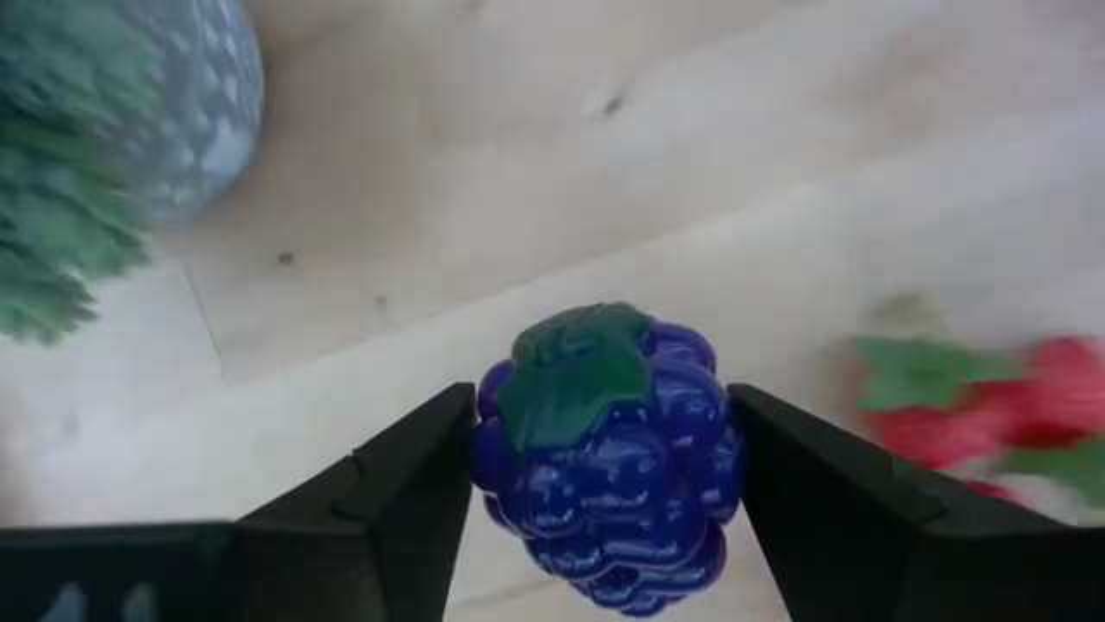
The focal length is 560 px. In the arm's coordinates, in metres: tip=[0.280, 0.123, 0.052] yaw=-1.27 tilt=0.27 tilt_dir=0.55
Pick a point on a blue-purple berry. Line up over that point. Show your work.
Blue-purple berry: pixel (603, 458)
Going straight down, the gripper lands at: (608, 413)
Error right in the picture ≈ -0.002 m
Error up in the picture ≈ 0.002 m
Picture right, in the arm's axes = (cos(yaw), sin(yaw)) = (cos(-1.27), sin(-1.27)) = (0.296, -0.955)
Picture up, in the arm's axes = (-sin(yaw), cos(yaw)) = (0.955, 0.296)
Move = error right × picture right + error up × picture up = -0.002 × (0.296, -0.955) + 0.002 × (0.955, 0.296) = (0.001, 0.003) m
Goal = tip + move = (0.280, 0.123) + (0.001, 0.003) = (0.281, 0.126) m
Length of the move = √(0.001² + 0.003²) = 0.003 m
Already lined up (within 0.02 m)? 0.003 < 0.02, so yes
